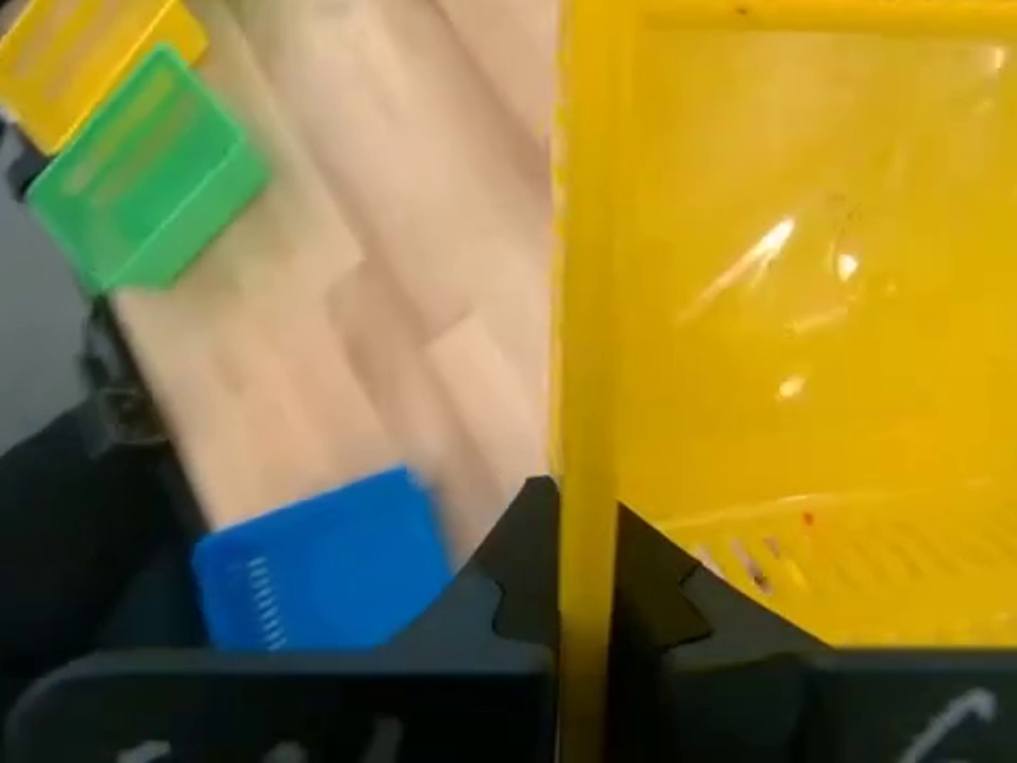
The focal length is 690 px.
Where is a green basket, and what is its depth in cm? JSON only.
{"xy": [157, 172], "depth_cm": 54.0}
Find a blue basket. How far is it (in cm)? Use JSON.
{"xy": [323, 573], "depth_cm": 46.2}
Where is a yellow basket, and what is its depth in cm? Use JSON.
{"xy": [73, 45], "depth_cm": 55.6}
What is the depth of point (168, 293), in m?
0.525
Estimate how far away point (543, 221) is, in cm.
45.3
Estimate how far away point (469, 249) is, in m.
0.465
